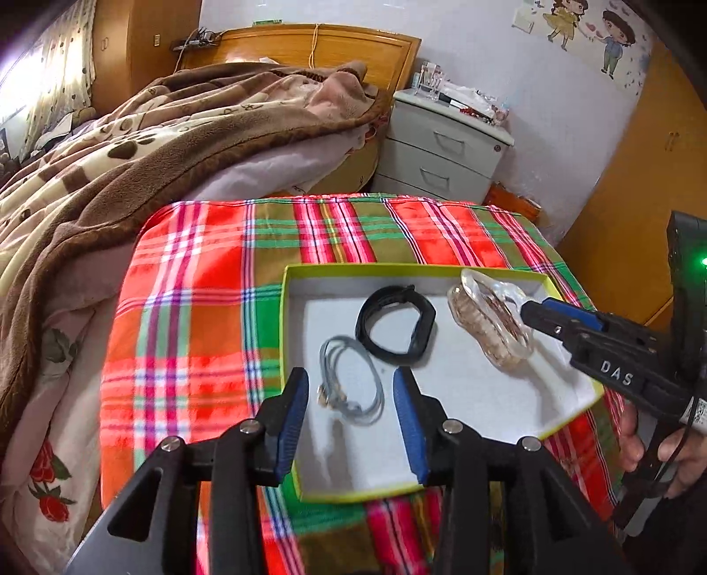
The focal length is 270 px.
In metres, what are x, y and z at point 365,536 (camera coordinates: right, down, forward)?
(0.009, 0.133, 0.114)

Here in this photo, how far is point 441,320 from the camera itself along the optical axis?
8.63 inches

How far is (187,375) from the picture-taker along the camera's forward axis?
0.153 meters

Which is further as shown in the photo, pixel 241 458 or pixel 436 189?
pixel 436 189

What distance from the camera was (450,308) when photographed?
0.227 metres

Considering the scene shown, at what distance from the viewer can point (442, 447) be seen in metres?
0.073

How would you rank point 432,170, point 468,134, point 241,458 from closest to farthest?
point 241,458 → point 468,134 → point 432,170

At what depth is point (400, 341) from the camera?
7.88 inches

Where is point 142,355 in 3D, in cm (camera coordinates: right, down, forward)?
(-14.7, 3.6, 15.0)

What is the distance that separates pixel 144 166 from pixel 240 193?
166mm

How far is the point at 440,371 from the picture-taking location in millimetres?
190

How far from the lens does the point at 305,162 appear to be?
0.477 meters

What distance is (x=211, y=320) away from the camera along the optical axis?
0.592ft

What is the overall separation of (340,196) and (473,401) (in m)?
0.261

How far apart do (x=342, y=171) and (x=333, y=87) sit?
0.282m

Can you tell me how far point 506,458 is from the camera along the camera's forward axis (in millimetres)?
64

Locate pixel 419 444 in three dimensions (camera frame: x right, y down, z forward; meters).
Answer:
(0.022, 0.044, 0.075)

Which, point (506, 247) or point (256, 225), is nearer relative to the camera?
point (256, 225)

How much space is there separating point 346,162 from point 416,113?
0.293m

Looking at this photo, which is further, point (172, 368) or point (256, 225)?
point (256, 225)

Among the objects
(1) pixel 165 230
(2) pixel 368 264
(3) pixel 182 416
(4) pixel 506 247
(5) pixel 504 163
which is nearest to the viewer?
(3) pixel 182 416

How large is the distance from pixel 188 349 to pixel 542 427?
0.286 meters

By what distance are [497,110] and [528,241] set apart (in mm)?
844
